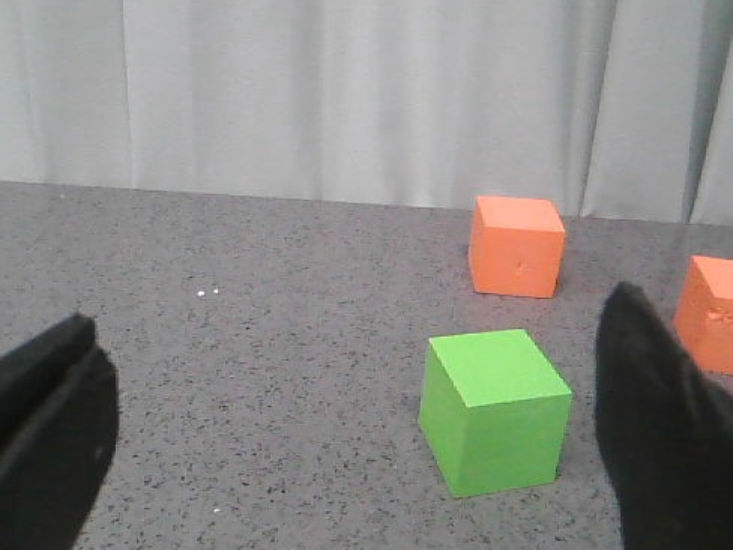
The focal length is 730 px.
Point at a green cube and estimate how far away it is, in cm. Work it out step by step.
Position in the image: (494, 409)
Edge pixels: (488, 333), (503, 490)
Span in the image = sqrt((503 - 488)^2 + (490 - 333)^2) = 158 px
Physical span: about 8.4 cm
Distance = focal length * physical span / span in the image = 730 * 8.4 / 158 = 38.8 cm
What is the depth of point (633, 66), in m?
0.660
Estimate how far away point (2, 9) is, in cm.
65.6
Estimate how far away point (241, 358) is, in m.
0.492
